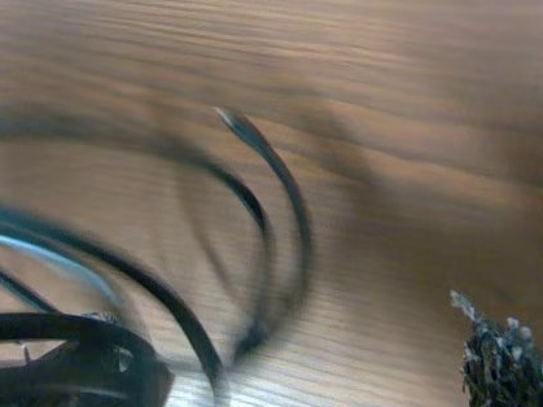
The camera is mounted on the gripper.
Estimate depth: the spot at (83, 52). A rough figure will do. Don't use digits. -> Twenty-nine centimetres.
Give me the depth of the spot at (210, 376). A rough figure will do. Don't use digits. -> Twenty-one centimetres.
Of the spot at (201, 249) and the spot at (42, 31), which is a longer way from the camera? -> The spot at (42, 31).
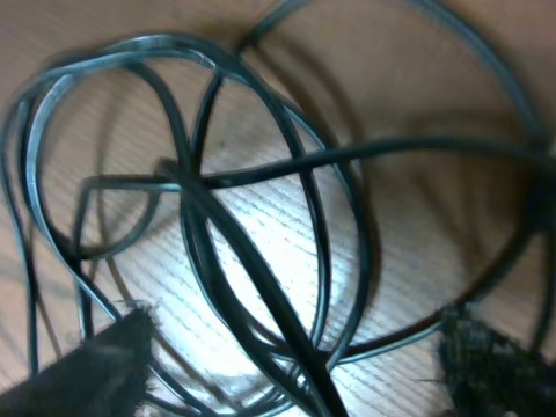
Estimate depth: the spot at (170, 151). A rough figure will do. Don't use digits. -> Seventeen centimetres.
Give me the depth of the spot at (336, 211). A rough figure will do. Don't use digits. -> Fifteen centimetres.
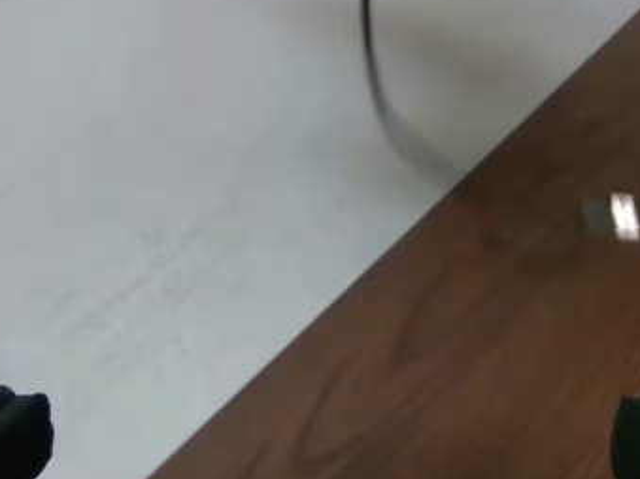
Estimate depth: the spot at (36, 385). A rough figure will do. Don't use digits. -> Forty-four centimetres.
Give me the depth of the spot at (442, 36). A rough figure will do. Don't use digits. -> Fifty-six centimetres.
